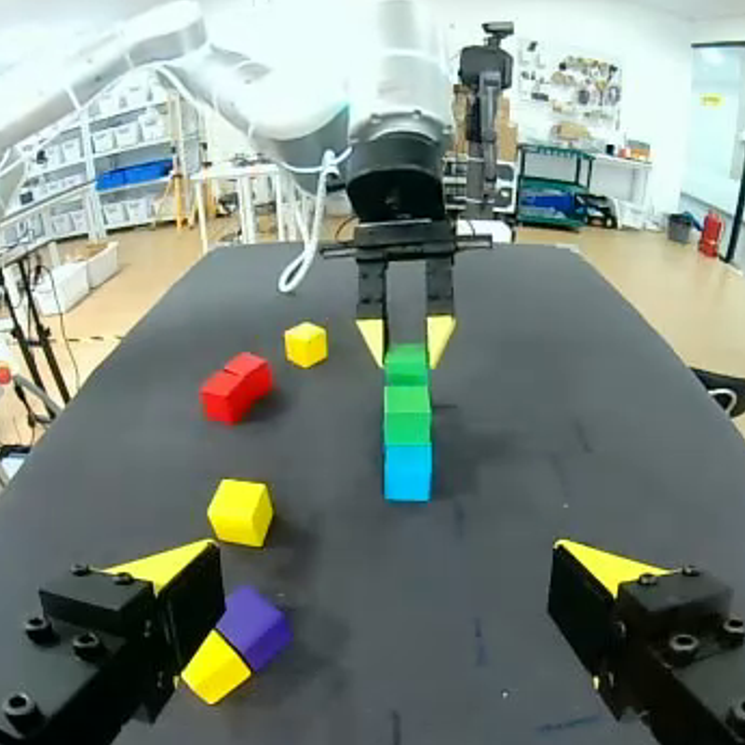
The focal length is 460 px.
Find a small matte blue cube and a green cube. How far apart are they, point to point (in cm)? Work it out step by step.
Small matte blue cube: at (404, 463), depth ≈ 29.5 cm
Green cube: at (404, 402), depth ≈ 30.1 cm
Difference across the image ≈ 3.9 cm
Depth difference = 30.1 − 29.5 = 0.6 cm
Total distance = √(difference across the image² + depth difference²) = √(3.9² + 0.6²) = 3.9 cm
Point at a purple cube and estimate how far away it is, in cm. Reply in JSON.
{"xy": [255, 629], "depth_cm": 19.2}
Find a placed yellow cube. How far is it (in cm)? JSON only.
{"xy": [212, 672], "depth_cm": 17.0}
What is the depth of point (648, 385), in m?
0.427
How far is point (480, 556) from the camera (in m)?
0.268
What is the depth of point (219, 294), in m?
0.602
